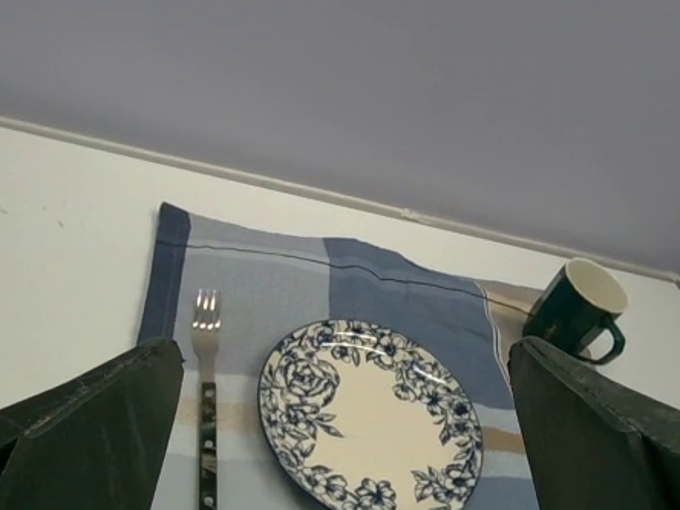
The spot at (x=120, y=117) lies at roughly 71.6 centimetres from the camera.
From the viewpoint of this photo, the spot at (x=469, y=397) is 60.7 centimetres away.
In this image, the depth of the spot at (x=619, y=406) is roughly 9.3 centimetres.
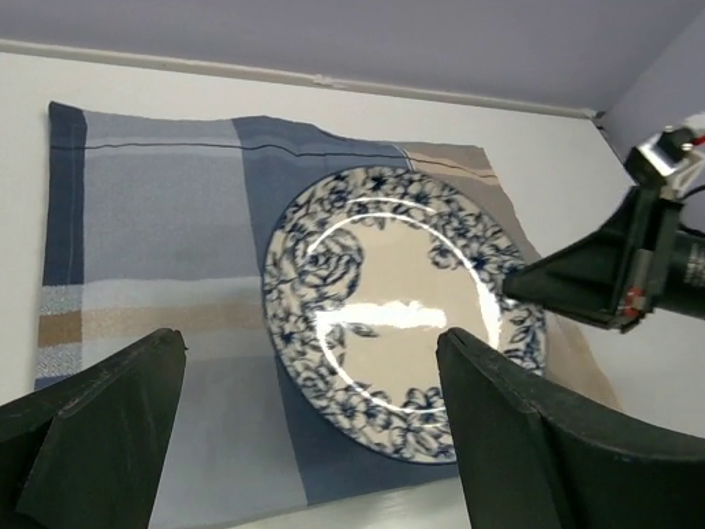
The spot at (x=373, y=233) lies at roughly 38.3 centimetres from the camera.
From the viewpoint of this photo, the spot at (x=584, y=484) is 6.5 centimetres away.
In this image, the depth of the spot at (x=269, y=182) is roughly 56.0 centimetres.
